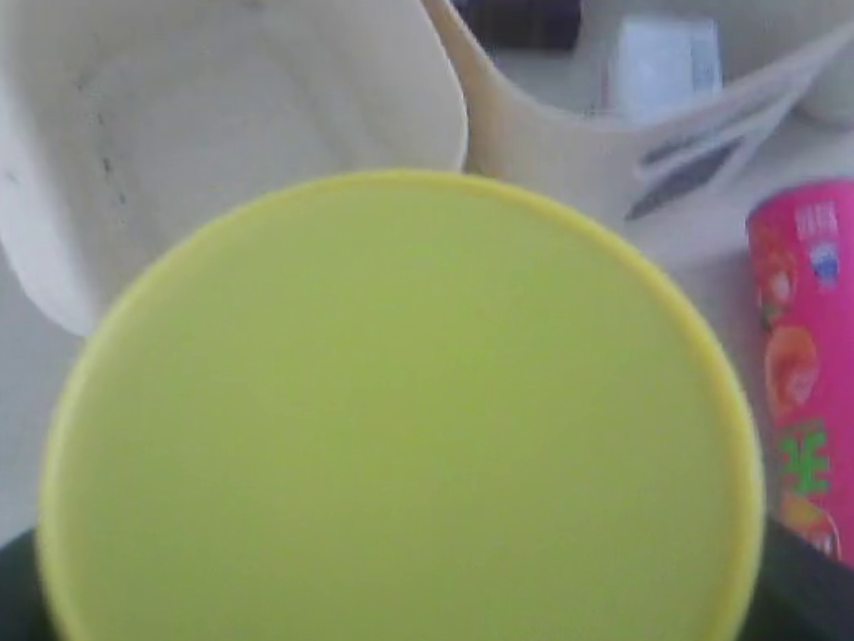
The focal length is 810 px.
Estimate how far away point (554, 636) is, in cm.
7.0
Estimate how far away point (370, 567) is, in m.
0.07
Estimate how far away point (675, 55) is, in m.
0.39
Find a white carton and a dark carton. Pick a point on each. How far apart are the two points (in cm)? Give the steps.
White carton: pixel (661, 61), depth ≈ 38.6 cm
Dark carton: pixel (521, 10), depth ≈ 45.4 cm
Gap across the image ≈ 7.6 cm
Depth gap = 45.4 - 38.6 = 6.8 cm
Distance = √(gap across the image² + depth gap²) = √(7.6² + 6.8²) = 10.2 cm
